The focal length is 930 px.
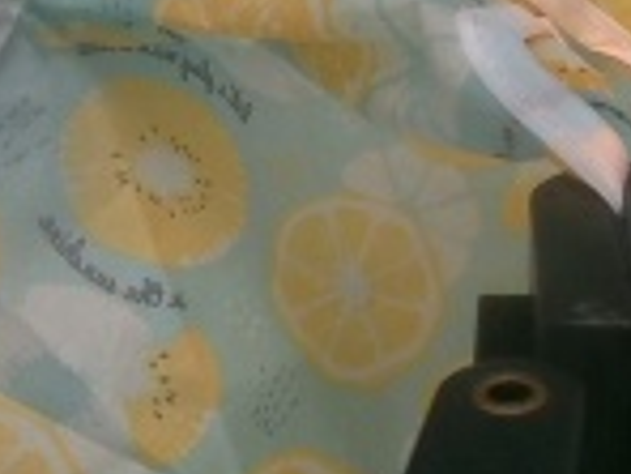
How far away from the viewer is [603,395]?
0.077 meters

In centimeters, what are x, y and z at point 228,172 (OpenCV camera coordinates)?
(-1.5, -1.2, 18.4)

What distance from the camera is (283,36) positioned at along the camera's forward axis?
16.9cm

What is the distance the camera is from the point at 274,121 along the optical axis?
176 mm

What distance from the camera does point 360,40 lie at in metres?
0.161

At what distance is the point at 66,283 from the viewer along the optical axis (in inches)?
7.75

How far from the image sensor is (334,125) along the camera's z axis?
0.555 ft

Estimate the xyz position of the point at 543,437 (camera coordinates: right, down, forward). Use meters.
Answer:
(0.016, 0.014, 0.066)

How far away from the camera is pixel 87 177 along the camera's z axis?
0.642ft

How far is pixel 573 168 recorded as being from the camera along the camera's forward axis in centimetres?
11.8

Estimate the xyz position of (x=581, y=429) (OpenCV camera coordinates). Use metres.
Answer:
(0.020, 0.014, 0.066)

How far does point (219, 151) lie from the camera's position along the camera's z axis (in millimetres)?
183
